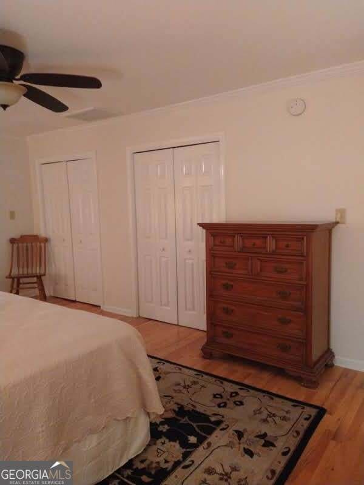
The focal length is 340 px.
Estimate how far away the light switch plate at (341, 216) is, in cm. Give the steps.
Edge pixels: (340, 208), (340, 224)
Actual size ≈ 12.6 cm
Apparent size = 224 − 208 = 16 px
Depth = focal length × actual size / apparent size = 340 × 12.6 / 16 = 267.8 cm
